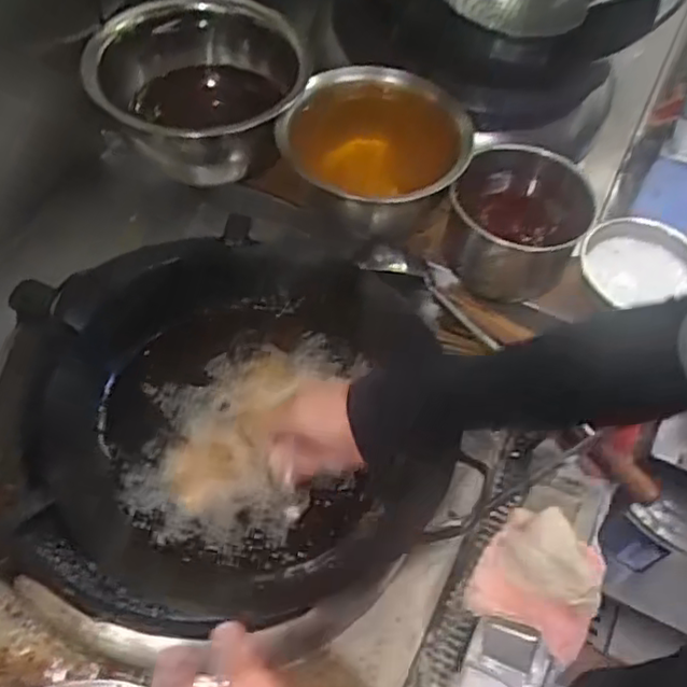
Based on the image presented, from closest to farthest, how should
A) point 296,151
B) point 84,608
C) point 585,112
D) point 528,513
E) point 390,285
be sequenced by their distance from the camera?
point 84,608, point 528,513, point 390,285, point 296,151, point 585,112

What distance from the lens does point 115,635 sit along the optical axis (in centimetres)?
71.7

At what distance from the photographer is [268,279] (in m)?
0.870

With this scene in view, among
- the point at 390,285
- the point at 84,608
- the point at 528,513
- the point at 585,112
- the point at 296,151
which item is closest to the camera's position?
the point at 84,608

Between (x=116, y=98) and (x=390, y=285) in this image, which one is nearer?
(x=390, y=285)

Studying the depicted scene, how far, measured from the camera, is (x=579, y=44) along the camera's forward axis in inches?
40.67

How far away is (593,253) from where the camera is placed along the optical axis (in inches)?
36.61

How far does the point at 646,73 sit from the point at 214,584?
107.8 centimetres

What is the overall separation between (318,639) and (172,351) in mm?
378

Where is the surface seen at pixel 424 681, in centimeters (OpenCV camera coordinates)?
(8.9, 37.0, 77.9)

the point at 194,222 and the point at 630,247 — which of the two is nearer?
the point at 630,247

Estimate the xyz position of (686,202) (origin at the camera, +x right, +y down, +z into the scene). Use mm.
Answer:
(542, -222, 1122)

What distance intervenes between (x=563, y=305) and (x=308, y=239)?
0.399 meters

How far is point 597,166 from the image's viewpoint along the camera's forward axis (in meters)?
1.226

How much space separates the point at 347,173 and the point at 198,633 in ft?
2.224

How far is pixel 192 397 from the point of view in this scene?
0.828 metres

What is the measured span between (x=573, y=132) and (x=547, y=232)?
276 mm

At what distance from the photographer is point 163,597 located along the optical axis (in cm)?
69.0

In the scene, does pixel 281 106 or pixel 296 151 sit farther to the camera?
pixel 296 151

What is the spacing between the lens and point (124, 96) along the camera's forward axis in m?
1.063

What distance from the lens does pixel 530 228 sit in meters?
0.963

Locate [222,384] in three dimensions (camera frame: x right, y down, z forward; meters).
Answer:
(-0.142, 0.049, 0.833)

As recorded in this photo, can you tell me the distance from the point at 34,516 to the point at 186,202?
60.0cm
